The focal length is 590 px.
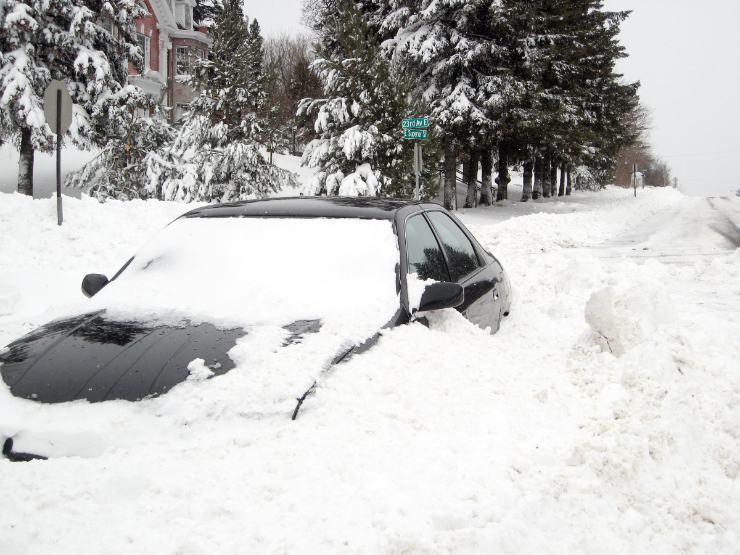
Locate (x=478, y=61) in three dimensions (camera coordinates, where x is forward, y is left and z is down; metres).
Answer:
(21.62, -3.96, -7.88)

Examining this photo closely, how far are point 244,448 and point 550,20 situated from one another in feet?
86.8

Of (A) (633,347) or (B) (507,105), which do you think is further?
(B) (507,105)

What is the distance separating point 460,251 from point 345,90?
539 inches

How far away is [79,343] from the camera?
270 centimetres

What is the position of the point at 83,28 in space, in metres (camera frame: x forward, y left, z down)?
(18.39, 8.91, -7.76)

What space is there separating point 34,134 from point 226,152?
224 inches

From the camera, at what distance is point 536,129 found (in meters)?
21.6

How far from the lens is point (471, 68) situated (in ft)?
72.6

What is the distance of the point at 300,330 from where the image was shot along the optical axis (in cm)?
278

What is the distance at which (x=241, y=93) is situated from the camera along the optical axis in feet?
62.5

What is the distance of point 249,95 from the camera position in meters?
19.2

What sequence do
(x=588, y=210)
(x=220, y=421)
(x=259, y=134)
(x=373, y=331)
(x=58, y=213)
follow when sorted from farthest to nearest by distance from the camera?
1. (x=588, y=210)
2. (x=259, y=134)
3. (x=58, y=213)
4. (x=373, y=331)
5. (x=220, y=421)

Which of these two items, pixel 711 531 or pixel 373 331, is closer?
pixel 711 531

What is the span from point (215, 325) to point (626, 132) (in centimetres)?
3980

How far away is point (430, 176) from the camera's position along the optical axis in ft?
57.2

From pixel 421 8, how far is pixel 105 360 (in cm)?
2208

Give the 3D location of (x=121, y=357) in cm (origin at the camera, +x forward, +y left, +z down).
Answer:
(249, 105, 34)

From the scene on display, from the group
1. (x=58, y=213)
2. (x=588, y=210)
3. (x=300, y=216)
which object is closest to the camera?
(x=300, y=216)

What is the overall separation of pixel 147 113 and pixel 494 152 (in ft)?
64.5

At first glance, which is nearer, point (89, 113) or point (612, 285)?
point (612, 285)

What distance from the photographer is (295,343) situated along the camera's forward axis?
2.63 meters

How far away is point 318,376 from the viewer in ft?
7.91
